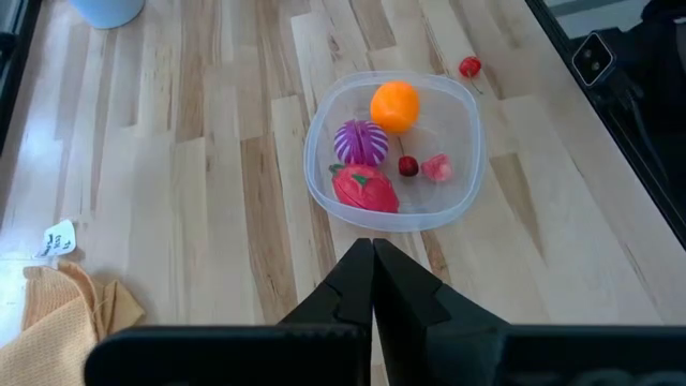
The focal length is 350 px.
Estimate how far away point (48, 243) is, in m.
0.387
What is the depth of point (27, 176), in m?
0.428
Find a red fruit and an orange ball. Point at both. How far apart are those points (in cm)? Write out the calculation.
Red fruit: pixel (362, 188), depth ≈ 33.1 cm
Orange ball: pixel (393, 107), depth ≈ 36.2 cm
Offset across the image ≈ 9.1 cm
Depth offset = 36.2 − 33.1 = 3.1 cm
Total distance = √(offset across the image² + depth offset²) = √(9.1² + 3.1²) = 9.6 cm
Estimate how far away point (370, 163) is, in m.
0.351
